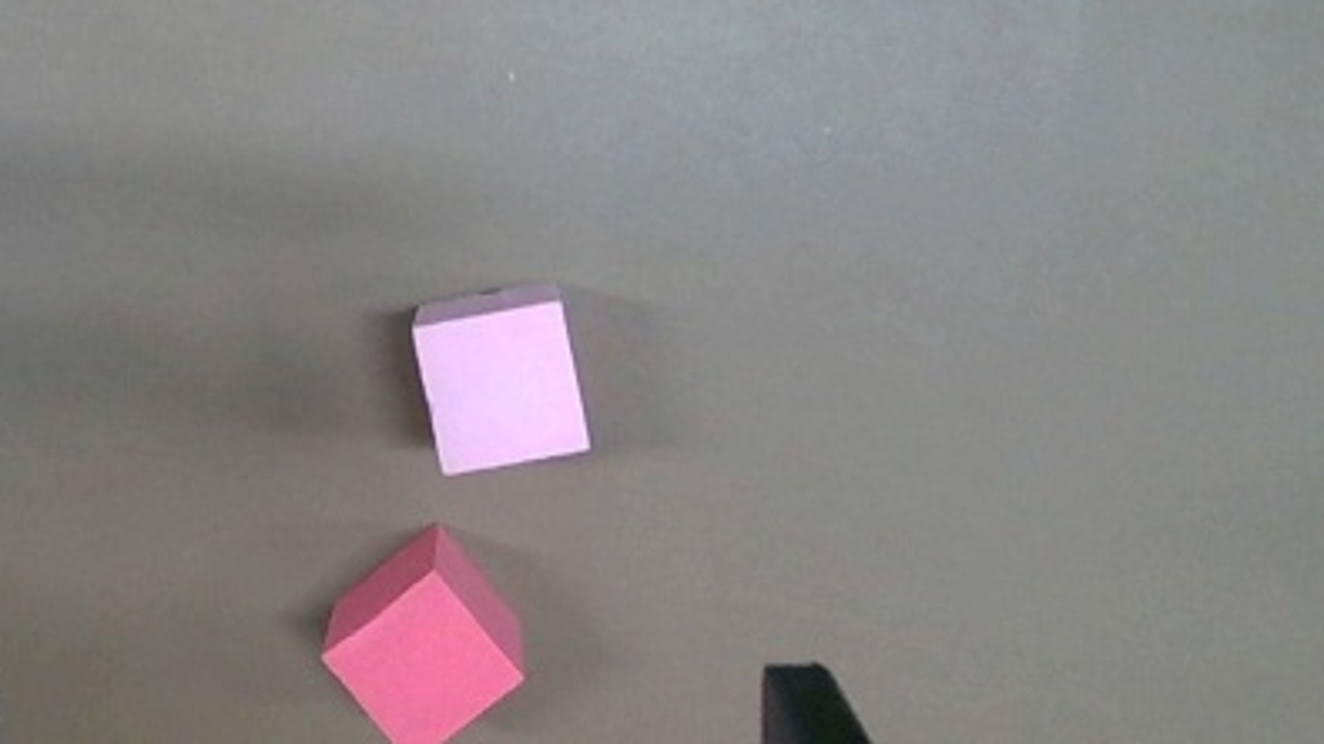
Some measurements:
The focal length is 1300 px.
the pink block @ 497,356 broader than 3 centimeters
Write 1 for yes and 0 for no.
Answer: 1
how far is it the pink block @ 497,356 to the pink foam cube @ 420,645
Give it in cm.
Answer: about 12.1 centimeters
